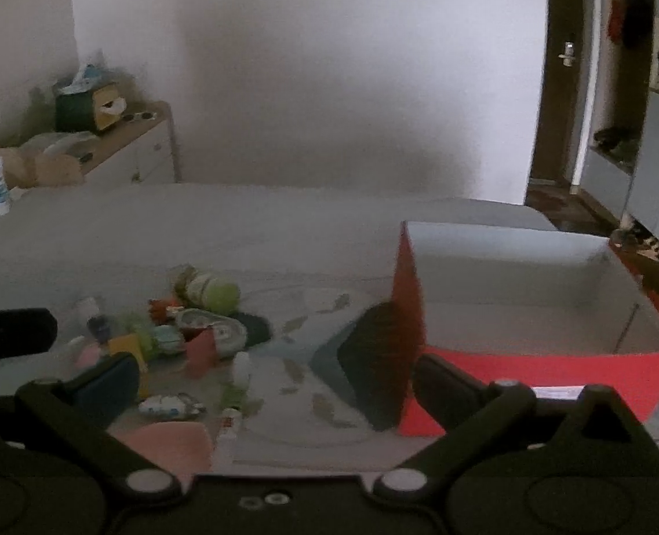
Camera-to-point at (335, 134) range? 137.5 cm
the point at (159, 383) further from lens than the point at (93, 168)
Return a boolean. False
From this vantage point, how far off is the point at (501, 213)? 73.8 cm
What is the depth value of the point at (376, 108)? 132.7 cm
